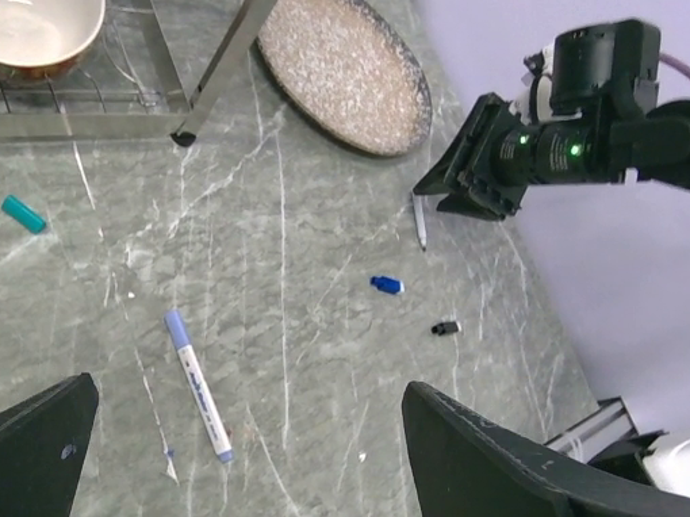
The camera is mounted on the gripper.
Should a rope on the small blue pen cap located at (11,206) be pulled leftwards to centre it in the frame? Answer: no
If the small blue pen cap located at (11,206) were shoved to the right across the picture, would it head toward the middle or the edge? Answer: the middle
